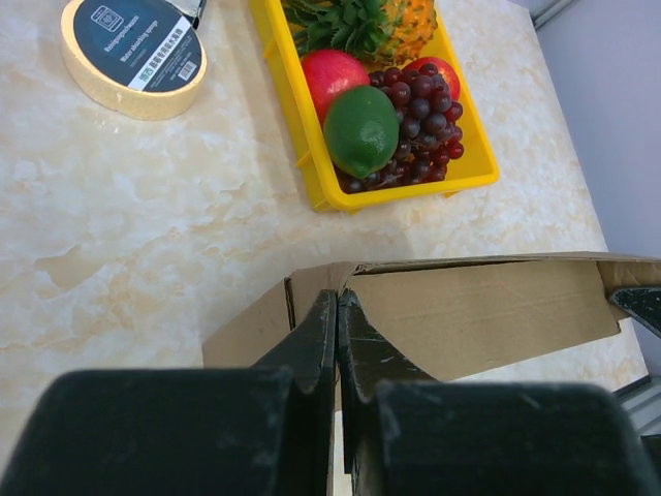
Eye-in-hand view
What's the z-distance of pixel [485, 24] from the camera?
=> Approx. 693 millimetres.
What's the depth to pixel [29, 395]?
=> Approx. 265 millimetres.
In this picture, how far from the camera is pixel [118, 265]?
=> Approx. 312 millimetres.
